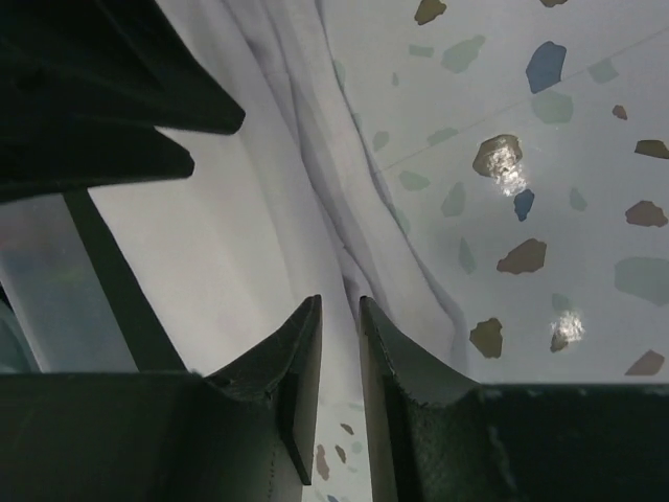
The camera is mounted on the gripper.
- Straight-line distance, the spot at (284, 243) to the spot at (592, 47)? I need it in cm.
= 16.9
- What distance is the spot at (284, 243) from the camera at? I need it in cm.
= 24.0
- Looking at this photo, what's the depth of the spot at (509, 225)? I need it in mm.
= 159
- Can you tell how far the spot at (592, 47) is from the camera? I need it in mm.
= 127
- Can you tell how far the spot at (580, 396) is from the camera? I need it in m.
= 0.033
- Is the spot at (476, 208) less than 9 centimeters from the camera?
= nope
